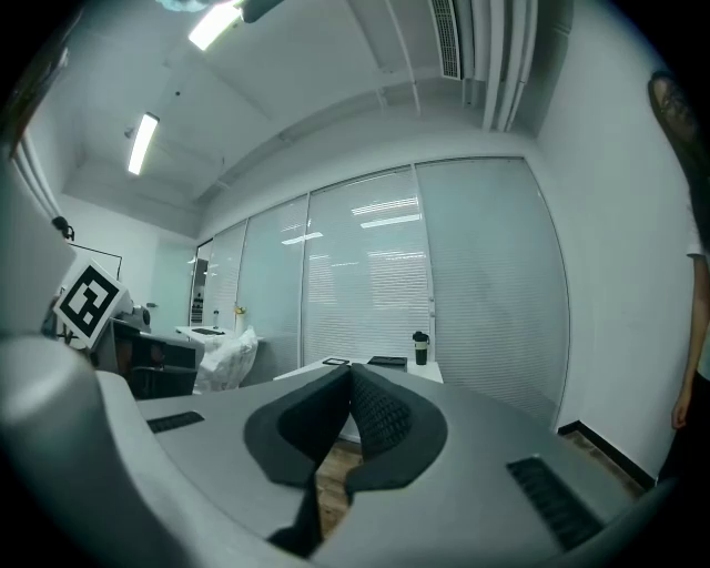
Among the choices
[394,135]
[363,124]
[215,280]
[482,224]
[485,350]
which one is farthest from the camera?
[215,280]

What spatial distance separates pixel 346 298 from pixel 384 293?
297mm

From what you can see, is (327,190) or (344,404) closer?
(344,404)

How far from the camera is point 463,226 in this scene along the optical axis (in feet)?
3.476

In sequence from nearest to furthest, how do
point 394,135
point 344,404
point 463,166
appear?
point 344,404
point 463,166
point 394,135

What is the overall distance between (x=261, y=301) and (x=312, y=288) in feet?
2.224

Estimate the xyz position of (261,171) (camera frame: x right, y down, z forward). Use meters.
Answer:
(-1.516, -1.760, 2.206)

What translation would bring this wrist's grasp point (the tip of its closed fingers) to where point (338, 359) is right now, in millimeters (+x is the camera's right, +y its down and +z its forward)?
(-106, 489, 970)

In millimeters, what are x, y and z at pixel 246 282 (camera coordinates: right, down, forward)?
(-1290, 20, 1787)

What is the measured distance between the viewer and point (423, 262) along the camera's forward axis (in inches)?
44.32

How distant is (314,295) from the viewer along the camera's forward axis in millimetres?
1398

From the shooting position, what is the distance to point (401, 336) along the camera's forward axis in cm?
109.3

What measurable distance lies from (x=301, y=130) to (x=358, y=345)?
113.41 inches

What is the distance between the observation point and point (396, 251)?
1209 mm

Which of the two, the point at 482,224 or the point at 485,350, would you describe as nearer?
the point at 485,350

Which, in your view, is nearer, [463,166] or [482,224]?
[482,224]

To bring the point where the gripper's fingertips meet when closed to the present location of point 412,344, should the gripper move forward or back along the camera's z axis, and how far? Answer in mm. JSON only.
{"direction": "forward", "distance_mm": 950}

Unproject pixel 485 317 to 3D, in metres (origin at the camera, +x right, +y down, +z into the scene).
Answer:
(0.840, 0.241, 0.913)

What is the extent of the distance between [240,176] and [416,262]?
3474 millimetres

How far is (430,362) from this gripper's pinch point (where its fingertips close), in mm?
1089

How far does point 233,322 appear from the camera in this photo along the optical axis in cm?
176.6

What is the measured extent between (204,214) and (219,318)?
2762 millimetres

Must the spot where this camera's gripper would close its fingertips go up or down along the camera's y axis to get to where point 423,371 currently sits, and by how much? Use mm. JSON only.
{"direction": "down", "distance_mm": 448}

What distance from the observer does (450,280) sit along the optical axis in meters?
1.040

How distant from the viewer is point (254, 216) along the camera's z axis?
6.549 ft

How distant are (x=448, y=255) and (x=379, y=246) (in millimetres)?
506

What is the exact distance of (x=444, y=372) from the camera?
94.7 cm
